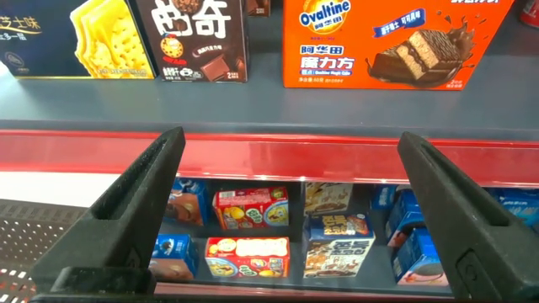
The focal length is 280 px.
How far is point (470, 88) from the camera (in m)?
0.248
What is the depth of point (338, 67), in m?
0.238
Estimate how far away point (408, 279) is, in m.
0.494
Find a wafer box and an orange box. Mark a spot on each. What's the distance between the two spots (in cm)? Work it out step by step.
Wafer box: at (70, 39), depth ≈ 25.7 cm
Orange box: at (393, 45), depth ≈ 21.8 cm
Offset in the image plane ≈ 28.8 cm
Depth offset = 25.7 - 21.8 = 3.9 cm
Distance = √(offset in the image plane² + depth offset²) = √(28.8² + 3.9²) = 29.1 cm
